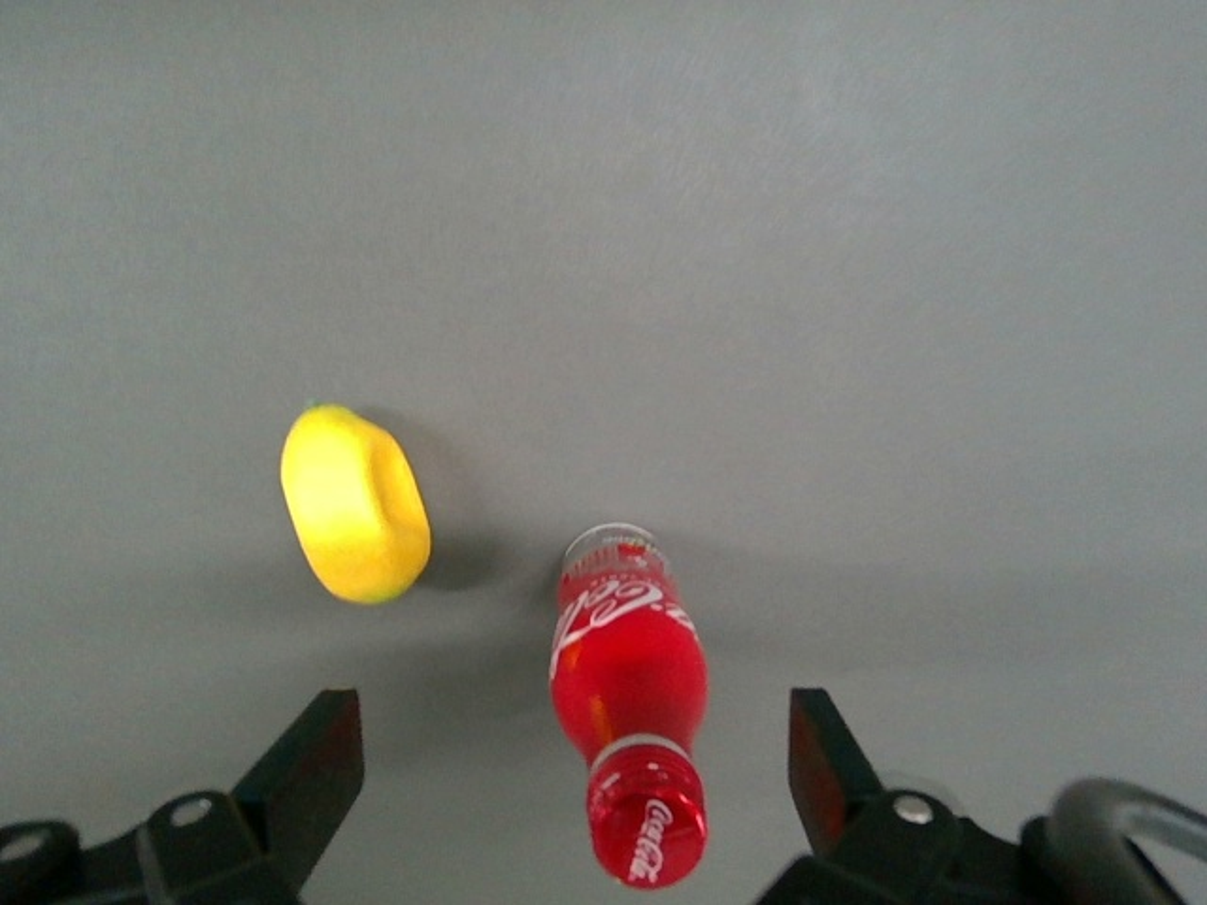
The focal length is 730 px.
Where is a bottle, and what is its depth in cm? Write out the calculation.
Location: (628, 679)
Edges: (553, 707), (706, 707)
Size in pixels = 706 − 553 = 153 px
Physical size ≈ 4.5 cm
Depth = focal length × physical size ÷ size in pixels = 730 × 4.5 ÷ 153 = 21.5 cm
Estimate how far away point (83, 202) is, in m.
0.297
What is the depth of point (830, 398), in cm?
32.8
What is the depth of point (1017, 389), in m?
0.332
